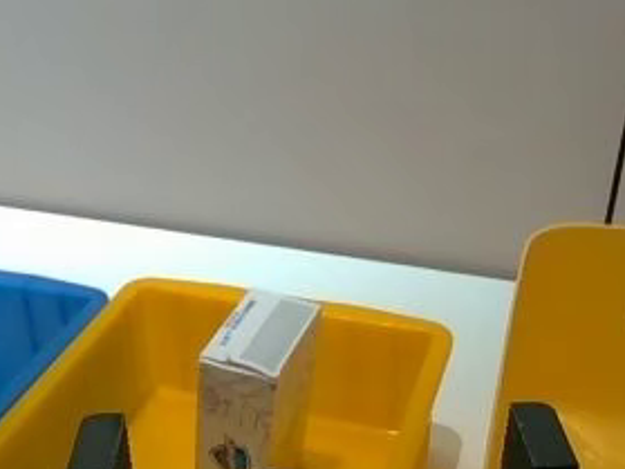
1. please estimate depth for point <135, 180>
66.1 centimetres
2. How far does the camera sit from point <491, 34>?
53.3 centimetres
3. From where this photo was taken, how far away is point <316, 227>?
62.9 centimetres
4. Point <21, 218> and point <491, 34>: distance?
38.0 centimetres
5. Of point <140, 364> and point <21, 218>, which lies nearer to the camera?
Point <140, 364>
6. Camera distance of point <601, 391>?
44.2 centimetres
7. Give the 3D distance separating point <135, 180> and point <316, 227>.
14.3 centimetres
8. 100 centimetres — is point <216, 52> closer than that to the camera?
Yes
